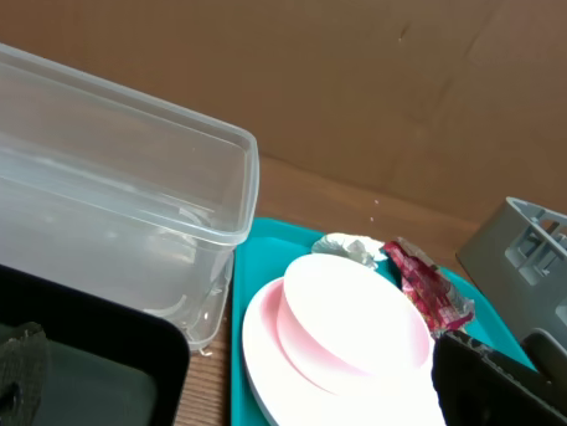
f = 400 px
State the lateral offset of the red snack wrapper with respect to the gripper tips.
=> Right by 7.4 in.
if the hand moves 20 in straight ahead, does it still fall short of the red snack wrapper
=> No.
